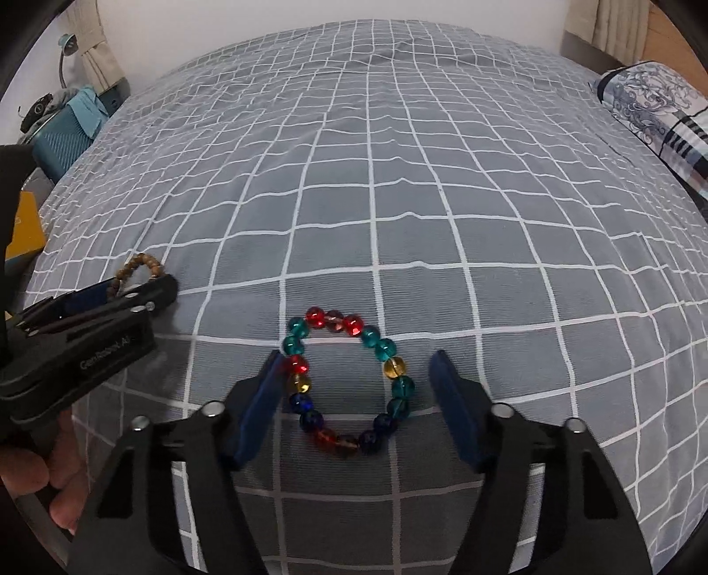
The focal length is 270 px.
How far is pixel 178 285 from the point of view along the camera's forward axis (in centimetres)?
14.2

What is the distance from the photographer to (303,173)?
7.61 inches

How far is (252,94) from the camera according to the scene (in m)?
0.379

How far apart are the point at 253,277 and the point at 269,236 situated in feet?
0.099

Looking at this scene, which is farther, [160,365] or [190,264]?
[190,264]

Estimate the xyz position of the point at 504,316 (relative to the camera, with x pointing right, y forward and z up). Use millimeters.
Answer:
(71, 121, -14)

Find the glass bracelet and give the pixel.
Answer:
(350, 381)

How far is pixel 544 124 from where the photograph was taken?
26.9cm

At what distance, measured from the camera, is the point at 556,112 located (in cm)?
30.8

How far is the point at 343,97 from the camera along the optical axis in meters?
0.314

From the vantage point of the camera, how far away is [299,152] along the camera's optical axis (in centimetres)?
21.7

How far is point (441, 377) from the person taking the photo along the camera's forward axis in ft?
0.308

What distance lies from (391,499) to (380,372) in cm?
5.7

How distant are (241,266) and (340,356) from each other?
0.079 metres

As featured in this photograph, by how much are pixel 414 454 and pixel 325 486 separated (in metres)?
0.039

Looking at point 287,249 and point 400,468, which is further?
point 287,249

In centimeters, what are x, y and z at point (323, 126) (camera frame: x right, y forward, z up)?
(-4.1, 25.3, 17.3)
